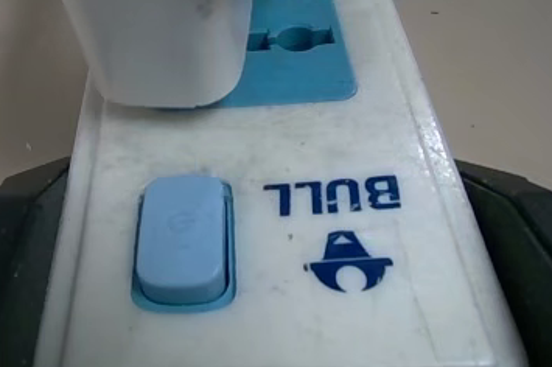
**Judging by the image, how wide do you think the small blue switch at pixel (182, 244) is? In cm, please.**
1.1 centimetres

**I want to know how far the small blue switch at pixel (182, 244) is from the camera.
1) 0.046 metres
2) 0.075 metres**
2

